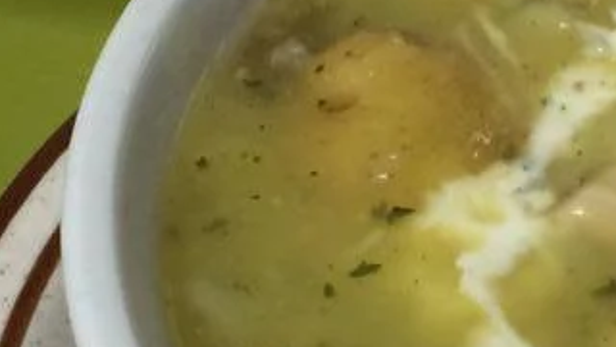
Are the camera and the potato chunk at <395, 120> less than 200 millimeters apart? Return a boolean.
False
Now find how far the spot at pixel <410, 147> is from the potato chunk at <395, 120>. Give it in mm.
5 millimeters.
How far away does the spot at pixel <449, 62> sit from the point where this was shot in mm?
429 millimeters.
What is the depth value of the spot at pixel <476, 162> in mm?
419 millimeters.
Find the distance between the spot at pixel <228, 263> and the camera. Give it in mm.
399 millimeters.
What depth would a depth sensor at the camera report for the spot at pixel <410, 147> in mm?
416 millimeters.
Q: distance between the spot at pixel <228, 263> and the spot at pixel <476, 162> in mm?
44 millimeters.
